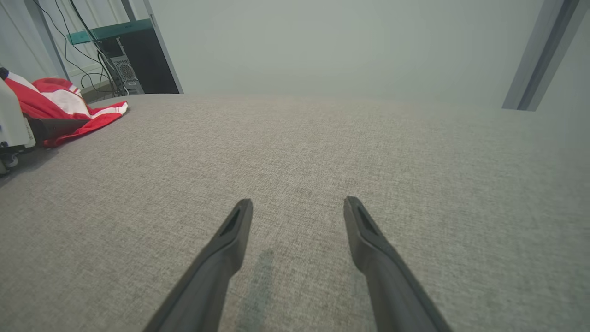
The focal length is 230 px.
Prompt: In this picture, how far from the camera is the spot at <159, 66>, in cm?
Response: 142.5 centimetres.

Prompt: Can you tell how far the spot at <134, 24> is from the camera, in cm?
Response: 120.0 centimetres.

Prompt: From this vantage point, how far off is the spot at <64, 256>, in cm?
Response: 13.6 centimetres.

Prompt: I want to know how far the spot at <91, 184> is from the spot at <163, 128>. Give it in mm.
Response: 101 millimetres.

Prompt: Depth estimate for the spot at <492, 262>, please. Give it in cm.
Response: 10.2 centimetres.

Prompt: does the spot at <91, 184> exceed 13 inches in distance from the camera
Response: No.

